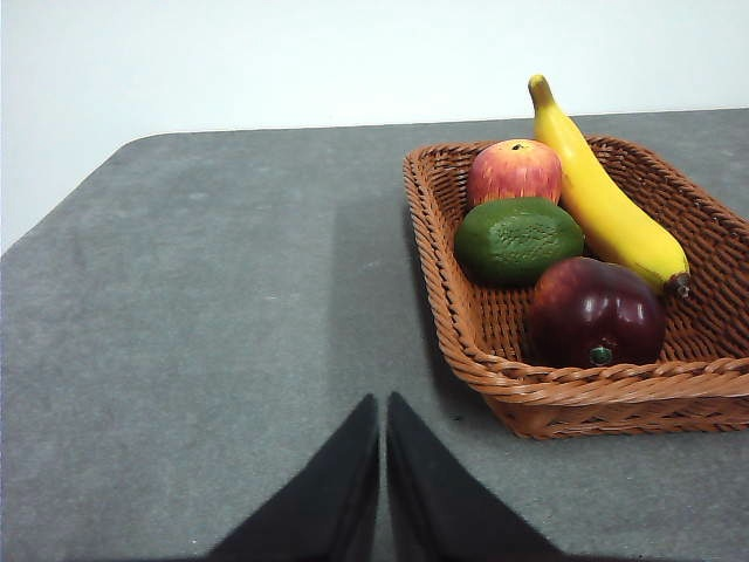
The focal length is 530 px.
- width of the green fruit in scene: 55 mm
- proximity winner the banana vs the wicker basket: the wicker basket
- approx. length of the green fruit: 79 mm
